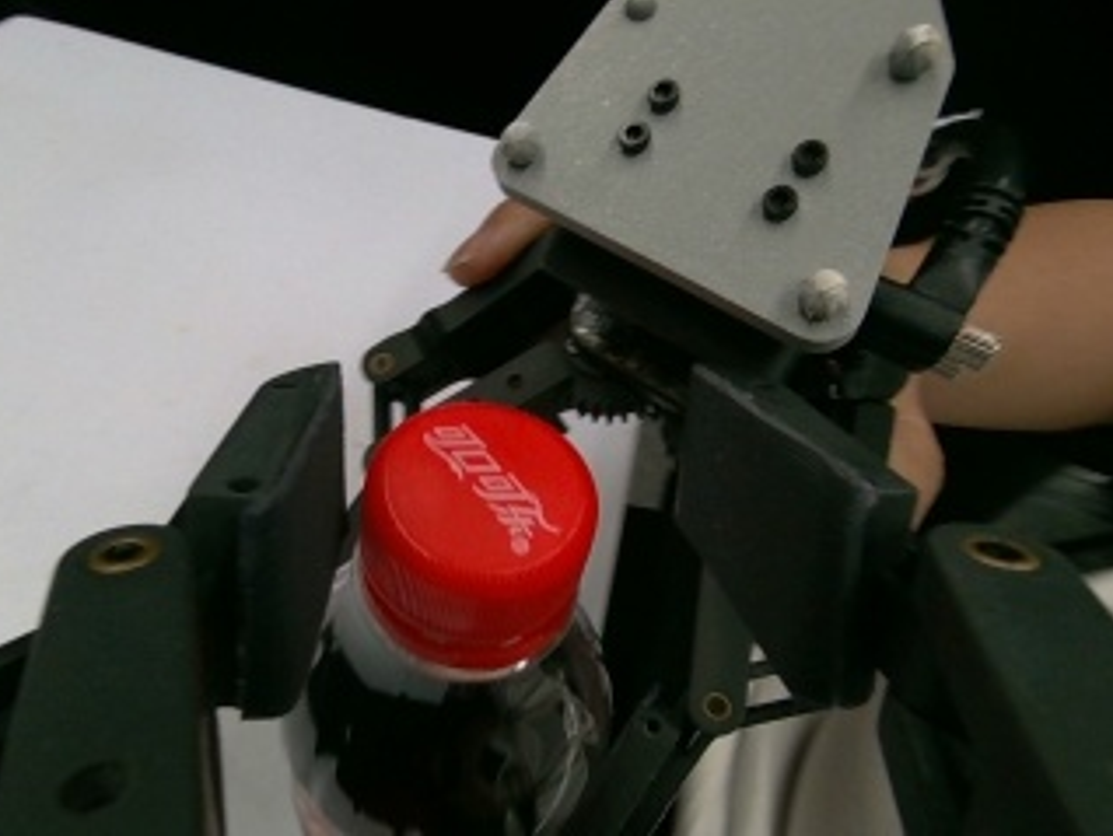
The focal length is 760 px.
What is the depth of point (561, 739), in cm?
12.7
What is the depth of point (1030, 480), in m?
0.444
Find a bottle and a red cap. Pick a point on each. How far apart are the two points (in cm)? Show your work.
Bottle: pixel (446, 722), depth ~ 11.7 cm
Red cap: pixel (477, 494), depth ~ 9.7 cm
Difference in the image plane ~ 3.7 cm
Depth difference = 11.7 - 9.7 = 2.0 cm
Total distance = sqrt(difference in the image plane**2 + depth difference**2) = sqrt(3.7**2 + 2.0**2) = 4.2 cm
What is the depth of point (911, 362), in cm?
10.5
